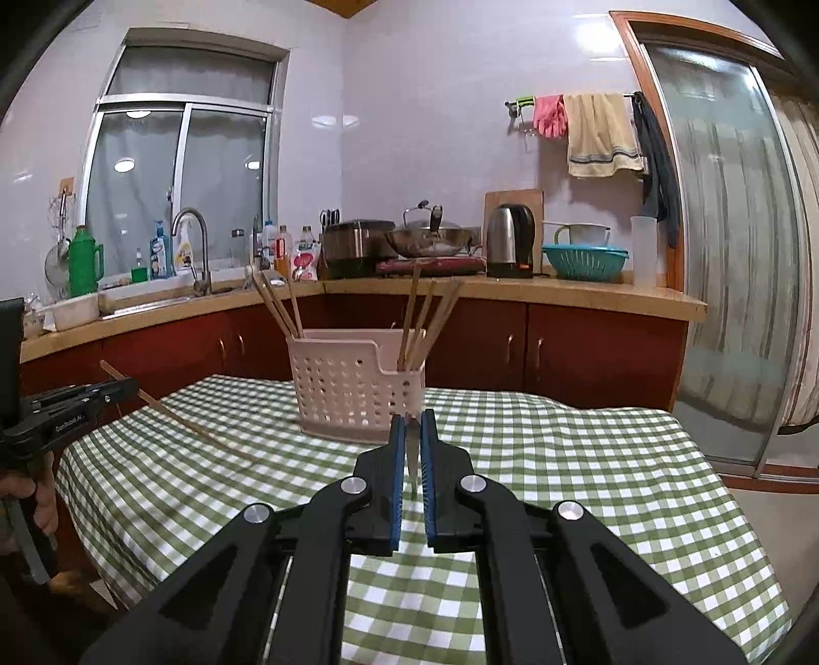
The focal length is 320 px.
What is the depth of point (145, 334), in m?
0.61
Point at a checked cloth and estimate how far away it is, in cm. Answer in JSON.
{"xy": [422, 610], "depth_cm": 17.1}
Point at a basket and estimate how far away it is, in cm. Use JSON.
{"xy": [351, 389], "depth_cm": 39.7}
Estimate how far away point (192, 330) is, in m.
0.73
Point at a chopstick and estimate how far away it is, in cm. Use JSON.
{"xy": [402, 358], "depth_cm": 37.0}
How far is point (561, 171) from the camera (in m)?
0.99
